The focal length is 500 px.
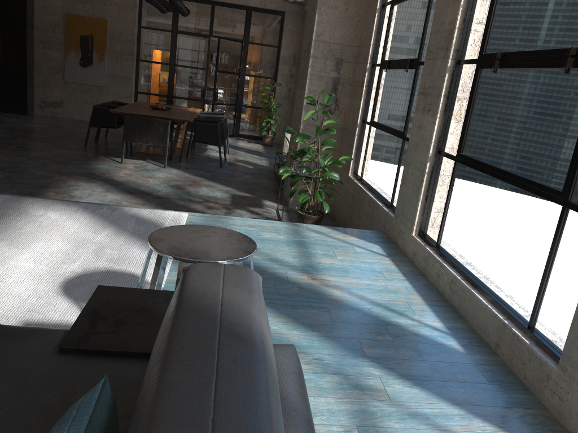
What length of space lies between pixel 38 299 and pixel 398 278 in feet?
7.04

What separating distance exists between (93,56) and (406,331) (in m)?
11.2

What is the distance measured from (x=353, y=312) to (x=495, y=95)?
1.50 metres

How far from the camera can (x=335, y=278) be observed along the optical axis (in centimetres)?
318

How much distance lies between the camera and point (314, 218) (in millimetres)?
5348

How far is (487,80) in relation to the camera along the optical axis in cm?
302

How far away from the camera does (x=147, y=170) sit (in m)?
7.59

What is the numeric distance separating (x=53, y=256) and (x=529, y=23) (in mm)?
2921

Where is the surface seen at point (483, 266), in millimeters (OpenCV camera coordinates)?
(1105, 287, 2845)

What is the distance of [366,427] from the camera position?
1.82 metres

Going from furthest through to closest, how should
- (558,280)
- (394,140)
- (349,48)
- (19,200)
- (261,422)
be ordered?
(349,48) > (394,140) > (19,200) > (558,280) > (261,422)

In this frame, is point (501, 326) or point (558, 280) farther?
point (501, 326)

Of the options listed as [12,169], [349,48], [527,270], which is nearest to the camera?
[527,270]

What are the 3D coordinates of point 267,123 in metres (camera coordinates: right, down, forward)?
(-0.51, -2.18, 11.69)

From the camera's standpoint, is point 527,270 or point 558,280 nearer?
point 558,280

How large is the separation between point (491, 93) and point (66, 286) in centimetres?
260

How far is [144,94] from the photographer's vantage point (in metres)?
12.2

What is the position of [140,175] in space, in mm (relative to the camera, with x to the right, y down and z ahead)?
(-2142, -600, 7236)

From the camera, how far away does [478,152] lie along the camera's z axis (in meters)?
3.04

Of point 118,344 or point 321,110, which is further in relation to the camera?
point 321,110

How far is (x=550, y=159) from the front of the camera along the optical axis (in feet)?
7.72

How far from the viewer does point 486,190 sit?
2.89 meters

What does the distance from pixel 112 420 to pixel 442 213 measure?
2950 mm
